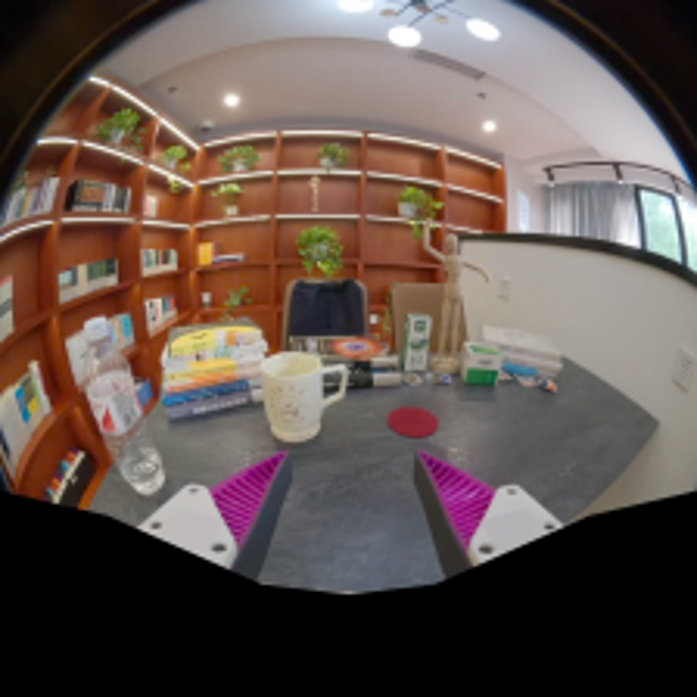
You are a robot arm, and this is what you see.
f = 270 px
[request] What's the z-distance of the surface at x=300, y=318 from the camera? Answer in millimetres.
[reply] 1153 millimetres
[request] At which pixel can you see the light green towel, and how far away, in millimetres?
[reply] Can't see any light green towel
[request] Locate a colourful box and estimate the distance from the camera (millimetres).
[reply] x=210, y=365, 460 millimetres
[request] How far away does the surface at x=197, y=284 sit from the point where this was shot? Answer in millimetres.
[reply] 2342 millimetres
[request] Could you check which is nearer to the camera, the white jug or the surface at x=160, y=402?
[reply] The white jug
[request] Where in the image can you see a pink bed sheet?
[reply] Not visible
